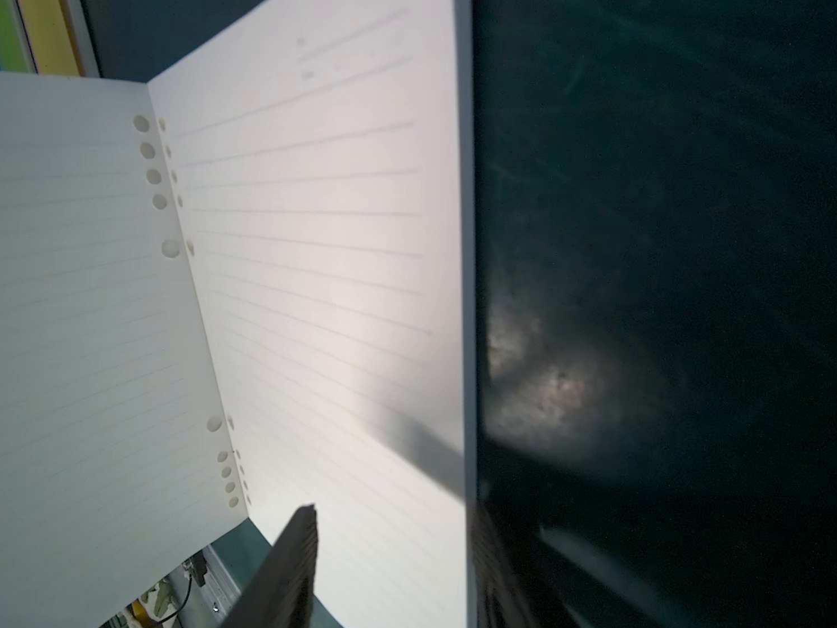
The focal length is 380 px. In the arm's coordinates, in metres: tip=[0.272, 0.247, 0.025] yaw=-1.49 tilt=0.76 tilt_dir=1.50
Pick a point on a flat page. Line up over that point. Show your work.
Flat page: pixel (343, 293)
Going straight down, the gripper lands at: (423, 506)
Offset right in the picture ≈ -0.030 m
Offset up in the picture ≈ 0.052 m
Picture right, in the arm's axes = (cos(yaw), sin(yaw)) = (cos(-1.49), sin(-1.49)) = (0.081, -0.997)
Picture up, in the arm's axes = (-sin(yaw), cos(yaw)) = (0.997, 0.081)
Move = offset right × picture right + offset up × picture up = -0.030 × (0.081, -0.997) + 0.052 × (0.997, 0.081) = (0.049, 0.034) m
Goal = tip + move = (0.272, 0.247) + (0.049, 0.034) = (0.321, 0.281) m
Distance to move = √(0.049² + 0.034²) = 0.060 m
Lined up before moving (within 0.02 m)? 0.060 ≥ 0.02, so no
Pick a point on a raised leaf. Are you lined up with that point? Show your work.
Raised leaf: pixel (9, 293)
Going straight down, the gripper lands at: (423, 506)
Offset right in the picture ≈ -0.128 m
Offset up in the picture ≈ 0.044 m
Picture right, in the arm's axes = (cos(yaw), sin(yaw)) = (cos(-1.49), sin(-1.49)) = (0.081, -0.997)
Picture up, in the arm's axes = (-sin(yaw), cos(yaw)) = (0.997, 0.081)
Move = offset right × picture right + offset up × picture up = -0.128 × (0.081, -0.997) + 0.044 × (0.997, 0.081) = (0.033, 0.131) m
Goal = tip + move = (0.272, 0.247) + (0.033, 0.131) = (0.305, 0.378) m
Distance to move = √(0.033² + 0.131²) = 0.135 m
Lined up (within 0.02 m)? 0.135 ≥ 0.02, so no
